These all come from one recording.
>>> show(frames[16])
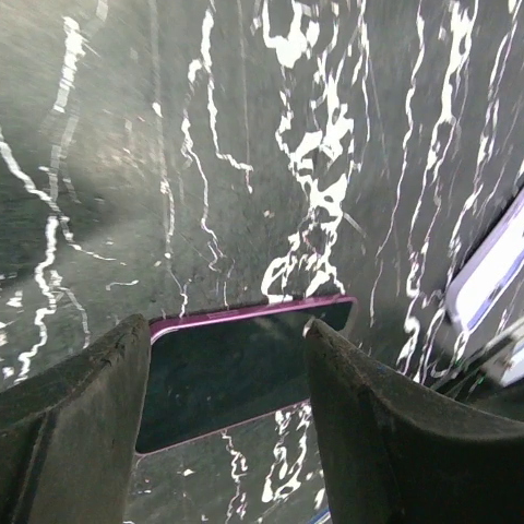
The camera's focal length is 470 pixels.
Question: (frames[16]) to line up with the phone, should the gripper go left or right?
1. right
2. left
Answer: 1. right

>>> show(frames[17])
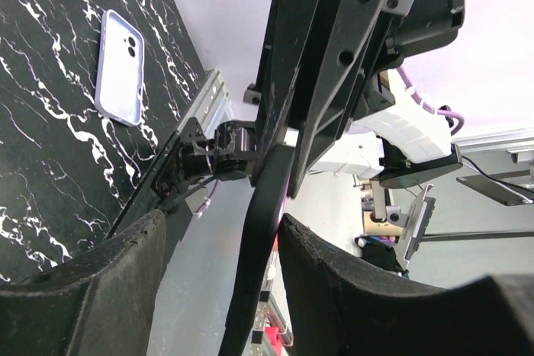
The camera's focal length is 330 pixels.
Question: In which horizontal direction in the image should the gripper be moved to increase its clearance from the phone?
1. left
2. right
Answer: 2. right

